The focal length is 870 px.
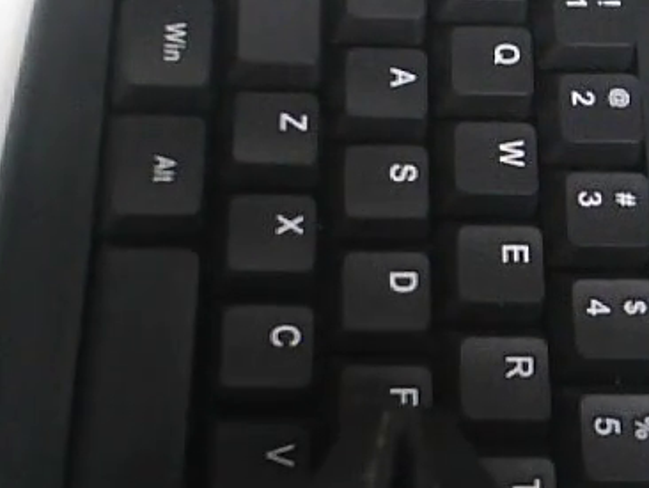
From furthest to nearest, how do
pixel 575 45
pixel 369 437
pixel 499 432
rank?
pixel 575 45 → pixel 499 432 → pixel 369 437

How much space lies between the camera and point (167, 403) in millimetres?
139

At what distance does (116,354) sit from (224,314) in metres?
0.018

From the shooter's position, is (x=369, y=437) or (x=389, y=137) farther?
(x=389, y=137)

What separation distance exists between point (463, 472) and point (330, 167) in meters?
0.072

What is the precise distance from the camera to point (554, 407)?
13.9 centimetres

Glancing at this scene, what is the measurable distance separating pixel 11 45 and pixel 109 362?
0.245 ft

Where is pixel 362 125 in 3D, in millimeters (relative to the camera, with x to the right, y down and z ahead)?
(7, -21, 154)

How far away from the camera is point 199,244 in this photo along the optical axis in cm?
14.9

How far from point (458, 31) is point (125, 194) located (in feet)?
0.216

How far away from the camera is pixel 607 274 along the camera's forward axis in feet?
0.479

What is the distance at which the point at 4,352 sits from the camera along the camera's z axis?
0.478 feet

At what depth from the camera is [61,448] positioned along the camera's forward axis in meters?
0.139

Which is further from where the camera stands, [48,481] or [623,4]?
[623,4]

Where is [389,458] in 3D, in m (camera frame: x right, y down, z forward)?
(0.007, 0.024, 0.098)

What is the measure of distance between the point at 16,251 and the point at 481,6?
0.304 feet

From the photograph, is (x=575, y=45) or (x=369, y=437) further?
(x=575, y=45)

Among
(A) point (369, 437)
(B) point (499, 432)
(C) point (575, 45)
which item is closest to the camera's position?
(A) point (369, 437)

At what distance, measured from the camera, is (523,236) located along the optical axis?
14.6 cm

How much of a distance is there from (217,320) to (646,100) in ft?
0.283

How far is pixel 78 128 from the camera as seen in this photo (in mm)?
158

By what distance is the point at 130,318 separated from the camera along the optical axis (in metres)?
0.143

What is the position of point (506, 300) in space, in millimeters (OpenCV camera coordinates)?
(30, 9, 142)
